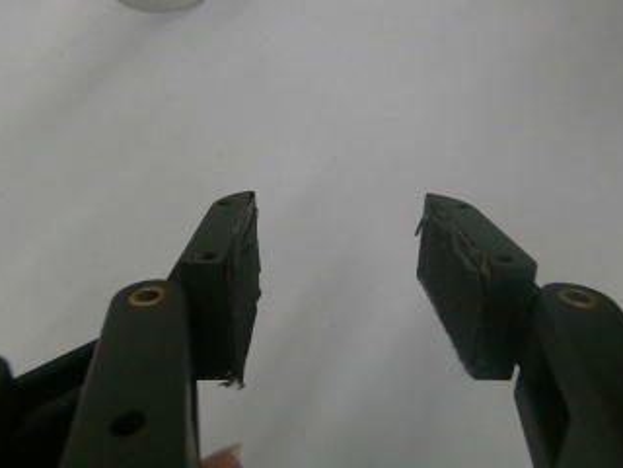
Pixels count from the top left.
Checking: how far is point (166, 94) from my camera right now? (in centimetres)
19.2 centimetres
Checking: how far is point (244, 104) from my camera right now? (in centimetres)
19.2 centimetres
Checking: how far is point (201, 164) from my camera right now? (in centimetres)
18.1 centimetres
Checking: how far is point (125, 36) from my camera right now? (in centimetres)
20.2 centimetres
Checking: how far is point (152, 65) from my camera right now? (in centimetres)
19.7 centimetres
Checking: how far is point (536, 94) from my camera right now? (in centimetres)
20.3 centimetres
